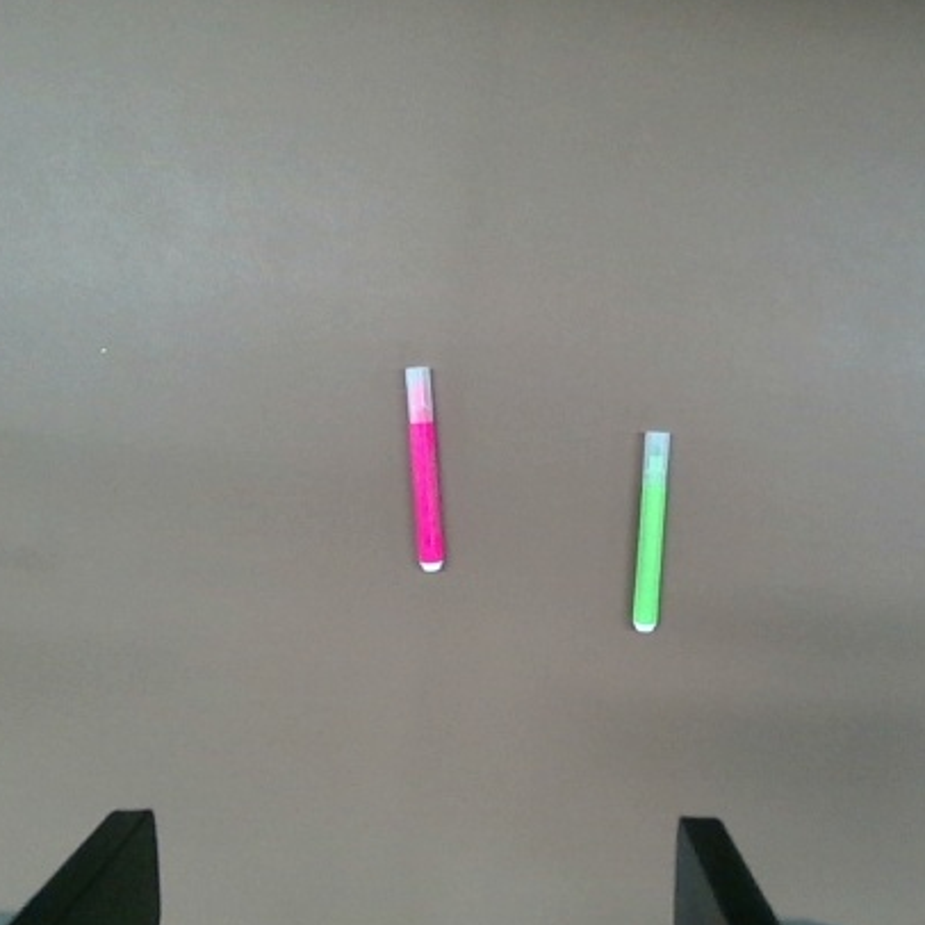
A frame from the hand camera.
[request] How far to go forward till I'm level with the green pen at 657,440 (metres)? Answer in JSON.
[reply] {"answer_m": 0.410}
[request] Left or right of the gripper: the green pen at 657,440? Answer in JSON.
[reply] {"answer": "right"}
